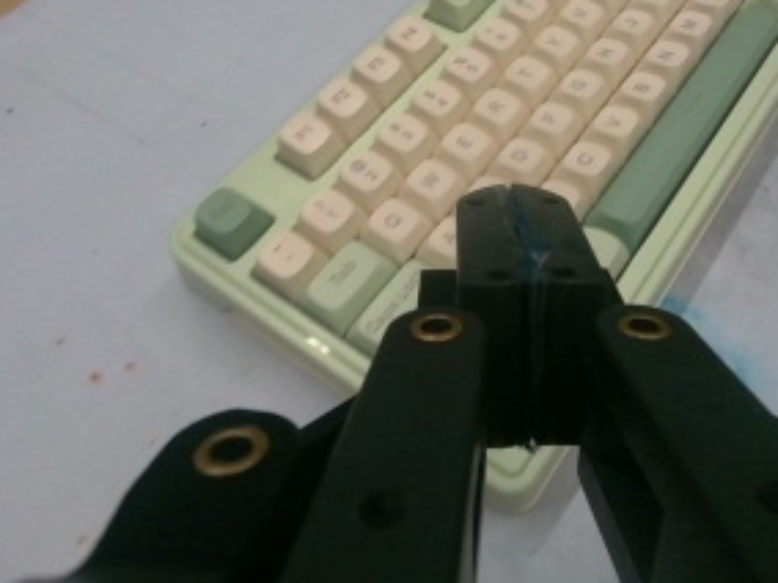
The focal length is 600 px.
**Question:** After swapping the green Ctrl key near (229, 218) with the green space bar, is the green Ctrl key near (229, 218) on the right or left side of the green space bar, as seen by the camera?
[a] left [b] right
**Answer:** [b] right

**Question:** To move the green space bar to the centre of the picture, should it be slid right or left?
[a] right [b] left
**Answer:** [b] left

